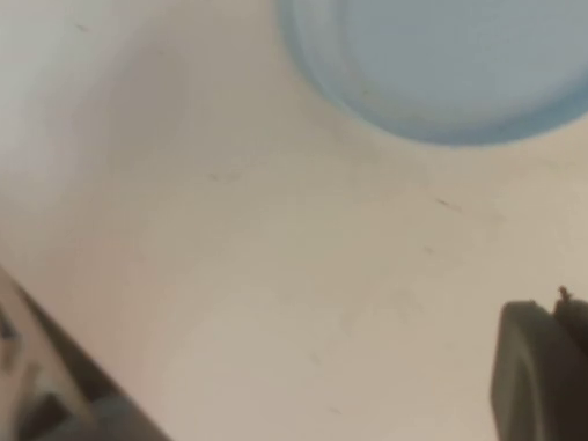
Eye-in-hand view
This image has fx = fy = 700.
Which one is farther, camera-wise: point 166,34 or the plate at 485,26? Not visible? Then just say 'none'.
point 166,34
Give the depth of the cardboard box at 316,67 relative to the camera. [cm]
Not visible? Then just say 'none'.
none
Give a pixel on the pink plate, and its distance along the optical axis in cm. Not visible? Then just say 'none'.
none
